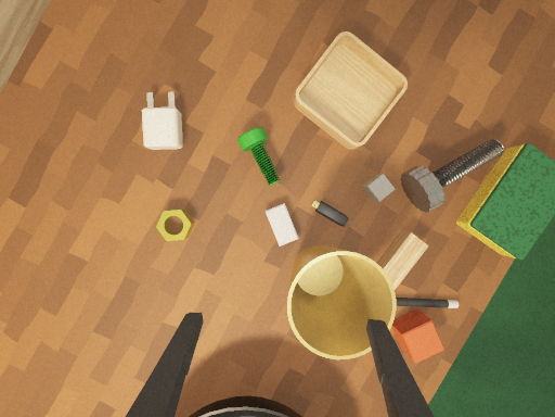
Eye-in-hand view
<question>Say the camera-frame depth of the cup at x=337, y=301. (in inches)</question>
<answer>It's roughly 12.6 inches from the lens.</answer>
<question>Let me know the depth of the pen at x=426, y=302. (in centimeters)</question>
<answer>It's about 34.3 centimeters away.</answer>
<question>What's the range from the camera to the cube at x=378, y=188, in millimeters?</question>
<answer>About 323 millimeters from the camera.</answer>
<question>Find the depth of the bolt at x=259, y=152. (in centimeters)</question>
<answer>Estimated at 31.8 centimeters.</answer>
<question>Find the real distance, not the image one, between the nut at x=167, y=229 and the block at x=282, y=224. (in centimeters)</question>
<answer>~12.4 centimeters</answer>
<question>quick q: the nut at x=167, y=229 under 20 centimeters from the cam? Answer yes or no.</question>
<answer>no</answer>
